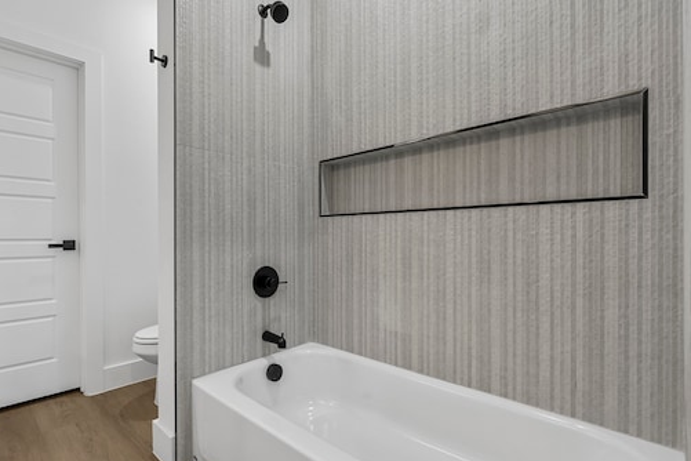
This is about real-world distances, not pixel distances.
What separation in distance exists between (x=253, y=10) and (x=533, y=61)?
4.10 feet

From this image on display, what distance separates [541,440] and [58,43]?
3.01 meters

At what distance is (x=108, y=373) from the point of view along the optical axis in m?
2.20

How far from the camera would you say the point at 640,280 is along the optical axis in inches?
46.4

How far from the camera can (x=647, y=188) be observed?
1.16 metres

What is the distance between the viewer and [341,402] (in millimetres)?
1768

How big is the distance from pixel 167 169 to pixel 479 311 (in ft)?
4.47

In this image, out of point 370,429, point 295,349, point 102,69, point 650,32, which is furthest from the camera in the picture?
point 102,69

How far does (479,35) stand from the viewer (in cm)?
148

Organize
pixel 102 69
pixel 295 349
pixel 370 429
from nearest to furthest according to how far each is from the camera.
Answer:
pixel 370 429 < pixel 295 349 < pixel 102 69

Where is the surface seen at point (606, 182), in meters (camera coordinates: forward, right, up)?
(1.26, 0.79, 0.14)

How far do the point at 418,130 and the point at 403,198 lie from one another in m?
0.30

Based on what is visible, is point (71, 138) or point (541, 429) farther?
point (71, 138)

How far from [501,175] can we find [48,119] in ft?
8.09

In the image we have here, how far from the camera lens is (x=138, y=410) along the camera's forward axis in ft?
6.44

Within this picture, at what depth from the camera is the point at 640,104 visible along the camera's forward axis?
1198 mm

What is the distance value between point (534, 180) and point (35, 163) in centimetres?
255

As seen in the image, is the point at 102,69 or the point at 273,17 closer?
the point at 273,17

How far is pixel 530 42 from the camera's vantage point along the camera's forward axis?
1.37 metres

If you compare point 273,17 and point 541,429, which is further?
point 273,17

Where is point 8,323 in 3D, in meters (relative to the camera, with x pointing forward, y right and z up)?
(1.92, -1.90, -0.53)

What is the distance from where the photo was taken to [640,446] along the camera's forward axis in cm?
114

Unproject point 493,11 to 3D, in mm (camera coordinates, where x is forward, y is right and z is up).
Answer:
(1449, 525, 792)
